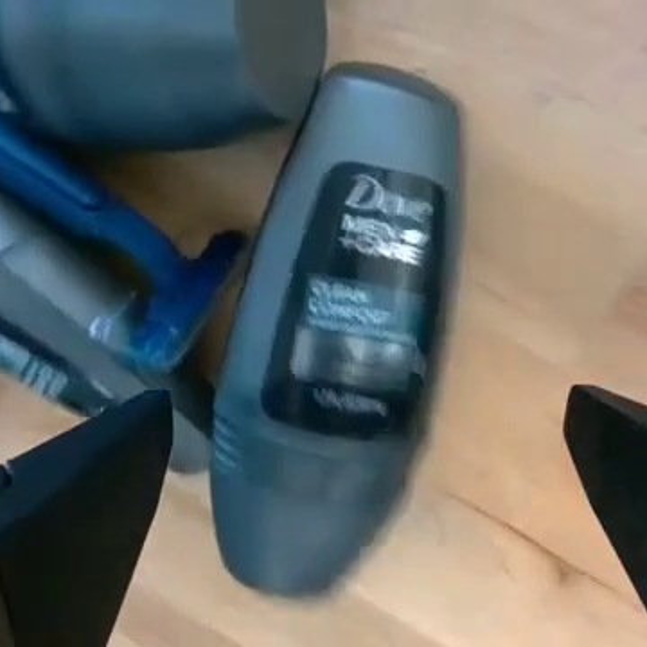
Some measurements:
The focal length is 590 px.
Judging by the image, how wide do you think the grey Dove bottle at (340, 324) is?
~4 cm
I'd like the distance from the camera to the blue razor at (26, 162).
~12 cm
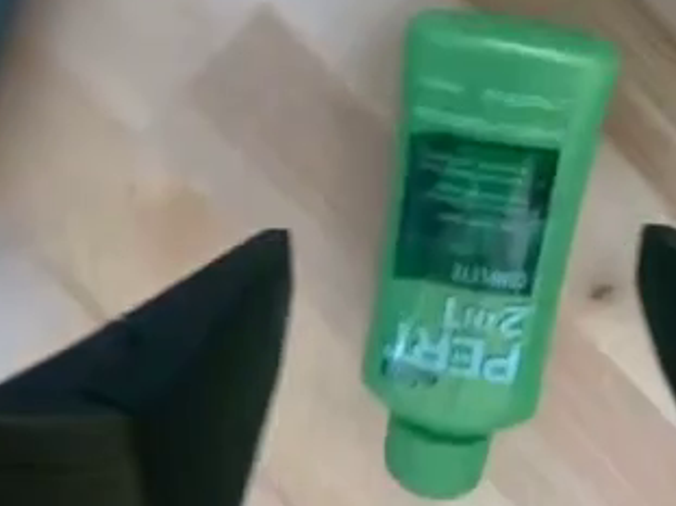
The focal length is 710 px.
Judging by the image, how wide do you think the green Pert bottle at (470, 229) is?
~3 cm
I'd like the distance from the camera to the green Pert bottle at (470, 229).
~11 cm
